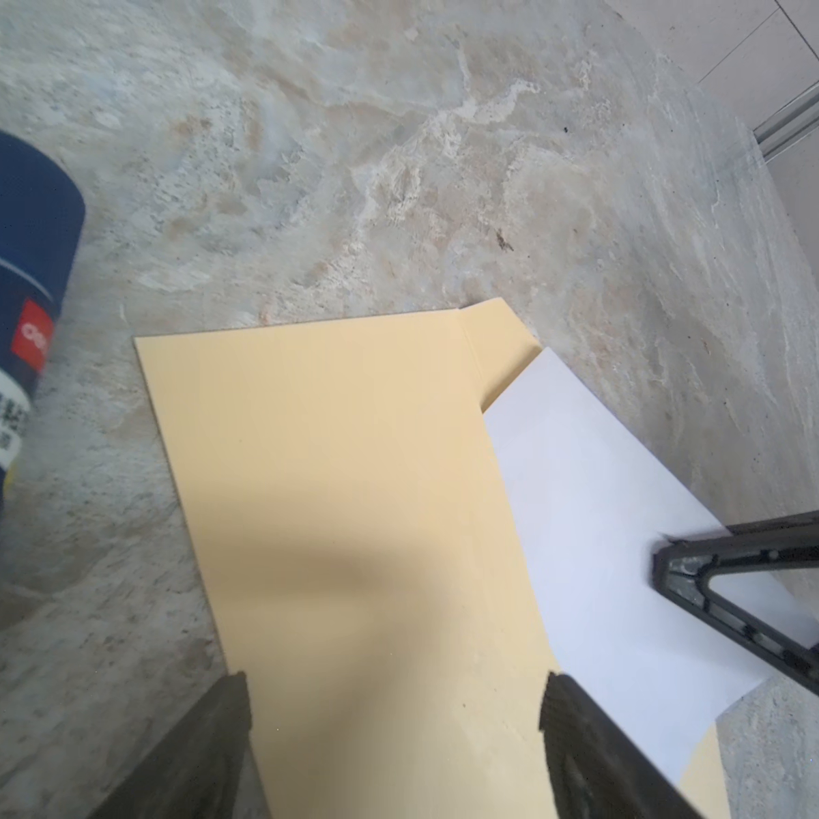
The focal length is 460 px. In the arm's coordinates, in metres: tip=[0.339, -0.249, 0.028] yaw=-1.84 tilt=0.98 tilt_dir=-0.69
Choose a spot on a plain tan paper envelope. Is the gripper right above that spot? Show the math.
Plain tan paper envelope: at (329, 441)
Going straight down, the gripper lands at: (345, 692)
Error right in the image ~ -0.009 m
Error up in the image ~ 0.058 m
Image right, in the arm's axes = (cos(yaw), sin(yaw)) = (cos(-1.84), sin(-1.84)) = (-0.266, -0.964)
Image up, in the arm's axes = (-sin(yaw), cos(yaw)) = (0.964, -0.266)
Move = error right * image right + error up * image up = -0.009 * (-0.266, -0.964) + 0.058 * (0.964, -0.266) = (0.058, -0.007) m
Goal = tip + move = (0.339, -0.249) + (0.058, -0.007) = (0.397, -0.256) m
Distance to move = sqrt(0.058**2 + (-0.007)**2) = 0.058 m
Lined up (within 0.02 m)? 0.058 >= 0.02, so no
